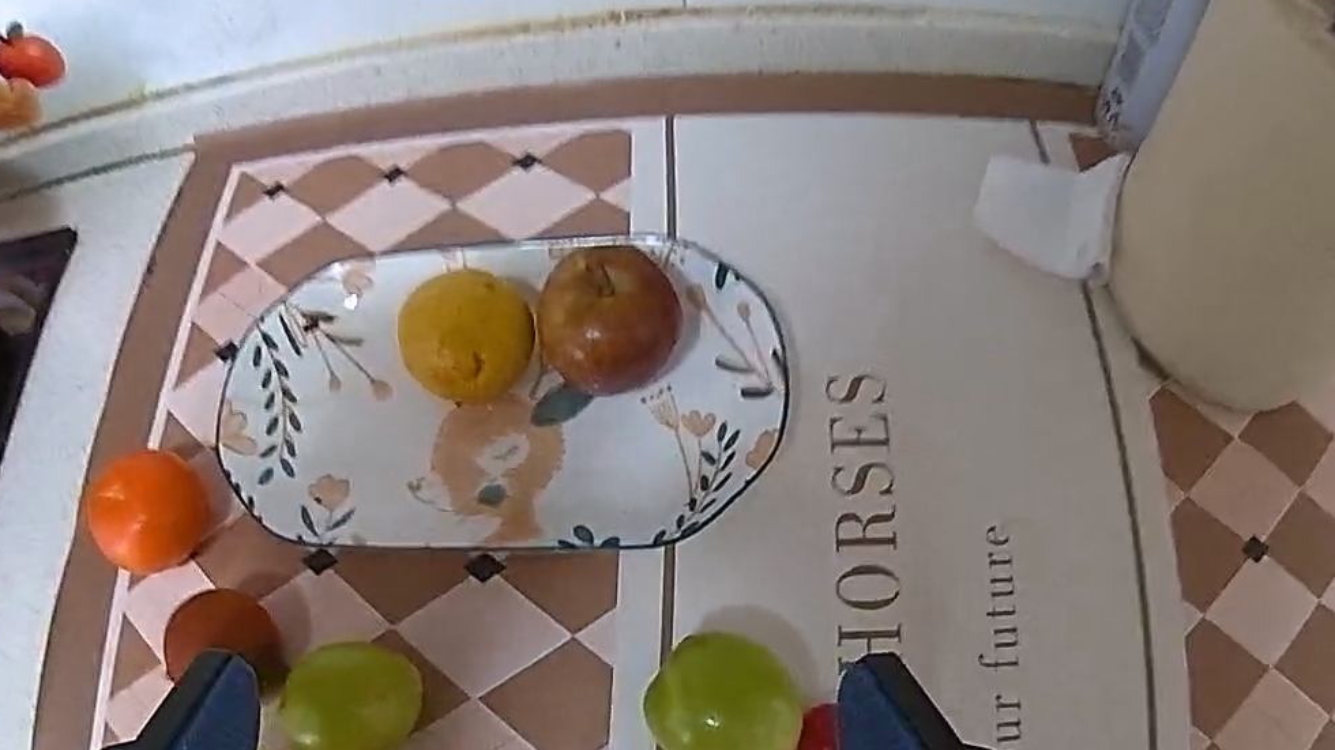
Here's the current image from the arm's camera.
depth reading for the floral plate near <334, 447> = 41.2cm
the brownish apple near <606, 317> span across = 6.3cm
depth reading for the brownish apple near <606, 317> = 35.2cm
